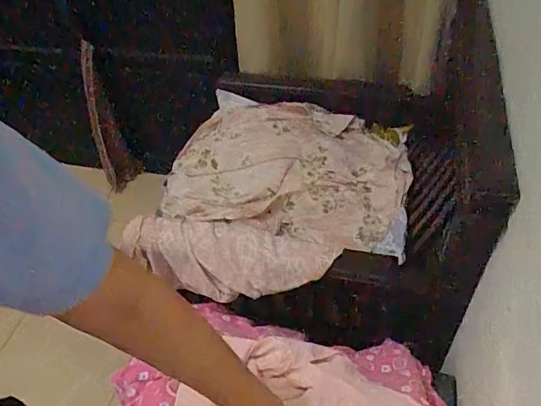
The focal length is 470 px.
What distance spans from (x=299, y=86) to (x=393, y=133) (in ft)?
0.96

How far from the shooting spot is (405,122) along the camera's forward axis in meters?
1.36

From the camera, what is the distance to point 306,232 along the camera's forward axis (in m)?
1.06

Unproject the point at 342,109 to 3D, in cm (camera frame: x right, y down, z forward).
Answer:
(20.7, -26.8, 135.5)

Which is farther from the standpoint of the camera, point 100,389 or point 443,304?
point 443,304

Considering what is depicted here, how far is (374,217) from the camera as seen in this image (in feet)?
3.56

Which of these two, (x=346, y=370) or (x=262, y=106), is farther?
(x=262, y=106)

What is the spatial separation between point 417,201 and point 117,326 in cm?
74.2

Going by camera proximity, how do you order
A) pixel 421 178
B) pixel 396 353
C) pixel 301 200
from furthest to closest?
pixel 301 200 → pixel 421 178 → pixel 396 353

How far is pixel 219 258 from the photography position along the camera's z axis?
893 millimetres

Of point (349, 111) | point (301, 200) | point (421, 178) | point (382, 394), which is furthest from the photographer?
point (349, 111)

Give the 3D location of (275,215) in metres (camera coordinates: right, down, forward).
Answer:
(0.012, 0.029, 1.074)

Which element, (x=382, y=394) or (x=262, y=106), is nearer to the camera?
(x=382, y=394)

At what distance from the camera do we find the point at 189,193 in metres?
1.21

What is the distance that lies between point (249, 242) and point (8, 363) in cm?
42.6

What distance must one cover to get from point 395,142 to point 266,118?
1.237 feet

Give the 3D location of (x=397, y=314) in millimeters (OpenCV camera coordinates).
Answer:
(238, 209, 887)

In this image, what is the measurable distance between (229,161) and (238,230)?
0.44 m

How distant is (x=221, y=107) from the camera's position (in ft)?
4.90

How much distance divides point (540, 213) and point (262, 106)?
2.673 ft

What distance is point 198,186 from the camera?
127.9 cm

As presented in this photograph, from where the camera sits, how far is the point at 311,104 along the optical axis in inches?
52.87

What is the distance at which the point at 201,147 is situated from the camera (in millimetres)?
1385
